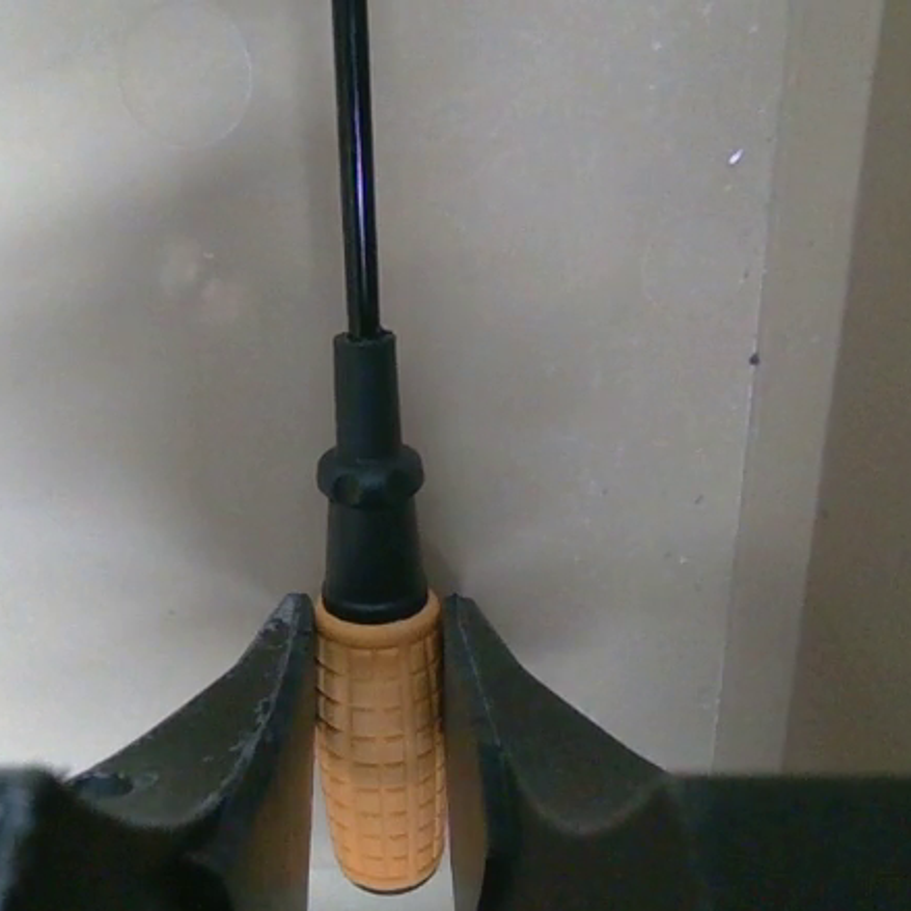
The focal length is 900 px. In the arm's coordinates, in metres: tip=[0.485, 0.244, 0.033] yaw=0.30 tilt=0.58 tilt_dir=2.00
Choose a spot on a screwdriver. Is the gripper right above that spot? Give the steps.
Screwdriver: at (382, 766)
Where the gripper would land: (386, 613)
Error right in the picture ≈ 0.001 m
Error up in the picture ≈ -0.017 m
Picture right, in the arm's axes = (cos(yaw), sin(yaw)) = (cos(0.30), sin(0.30)) = (0.955, 0.296)
Picture up, in the arm's axes = (-sin(yaw), cos(yaw)) = (-0.296, 0.955)
Move = error right × picture right + error up × picture up = 0.001 × (0.955, 0.296) + (-0.017) × (-0.296, 0.955) = (0.006, -0.016) m
Target = tip + move = (0.485, 0.244) + (0.006, -0.016) = (0.491, 0.228) m
Distance to move = √(0.006² + (-0.016)²) = 0.017 m
Lined up (within 0.02 m)? 0.017 < 0.02, so yes
